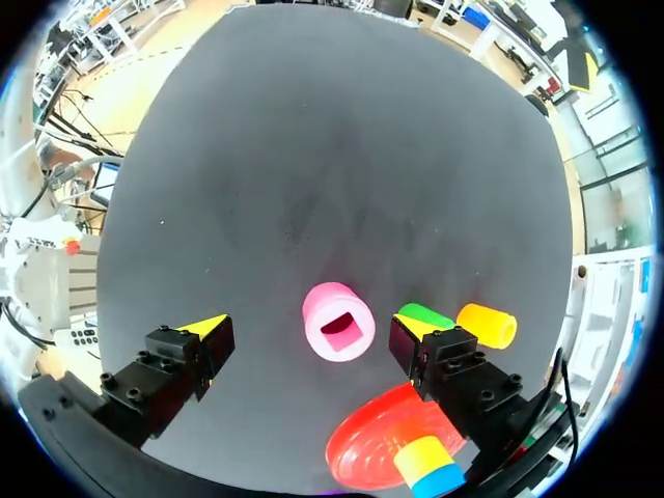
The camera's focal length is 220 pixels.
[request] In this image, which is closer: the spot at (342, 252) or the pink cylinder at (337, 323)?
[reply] the pink cylinder at (337, 323)
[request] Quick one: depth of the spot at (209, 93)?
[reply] Approximately 0.16 metres.
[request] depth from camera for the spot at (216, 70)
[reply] Its depth is about 0.17 metres.
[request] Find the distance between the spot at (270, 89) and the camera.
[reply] Around 0.16 metres.
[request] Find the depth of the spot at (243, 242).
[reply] 0.15 metres from the camera.
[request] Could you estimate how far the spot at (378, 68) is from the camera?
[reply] Roughly 0.17 metres.
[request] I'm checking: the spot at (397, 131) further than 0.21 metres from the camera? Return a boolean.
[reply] false
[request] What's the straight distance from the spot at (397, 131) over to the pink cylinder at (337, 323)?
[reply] Around 0.16 metres.
